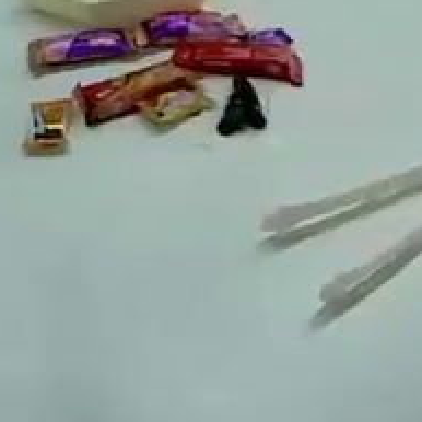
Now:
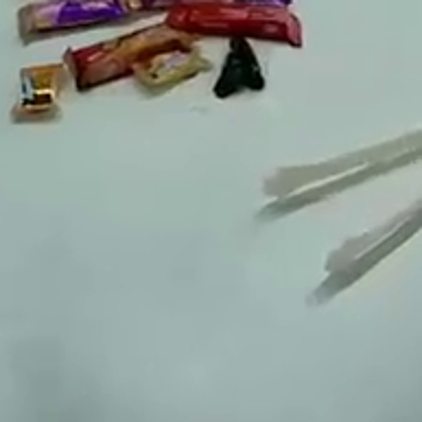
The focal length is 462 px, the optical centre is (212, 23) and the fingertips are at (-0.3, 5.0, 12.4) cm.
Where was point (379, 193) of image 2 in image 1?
[374, 228]
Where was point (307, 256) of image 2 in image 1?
[303, 288]
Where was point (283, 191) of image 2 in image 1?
[282, 226]
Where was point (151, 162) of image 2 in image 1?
[157, 197]
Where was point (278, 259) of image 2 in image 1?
[276, 289]
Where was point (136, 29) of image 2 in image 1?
[143, 66]
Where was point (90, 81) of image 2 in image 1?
[99, 117]
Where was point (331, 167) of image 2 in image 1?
[328, 204]
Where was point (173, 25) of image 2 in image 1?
[179, 63]
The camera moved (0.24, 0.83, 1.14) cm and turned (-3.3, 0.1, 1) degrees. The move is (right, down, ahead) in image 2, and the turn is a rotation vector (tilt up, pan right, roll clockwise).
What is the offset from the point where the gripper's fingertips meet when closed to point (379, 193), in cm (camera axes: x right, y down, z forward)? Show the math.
Match in image 1: (374, 228)
Lens distortion: too large to triangulate
Depth ≈ 18.8 cm
Right of the camera ≈ 7.5 cm
Down from the camera ≈ 7.6 cm
Offset = (right, down, depth) - fingertips = (7.5, 7.6, 18.8) - (-0.3, 5.0, 12.4) = (7.8, 2.6, 6.4) cm
Between the fingers? no
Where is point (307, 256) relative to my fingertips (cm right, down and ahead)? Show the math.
Match in image 1: (303, 288)
Lens distortion: too large to triangulate
Depth ≈ 16.0 cm
Right of the camera ≈ 3.7 cm
Down from the camera ≈ 9.0 cm
Offset = (right, down, depth) - fingertips = (3.7, 9.0, 16.0) - (-0.3, 5.0, 12.4) = (4.0, 4.0, 3.6) cm
Between the fingers? no
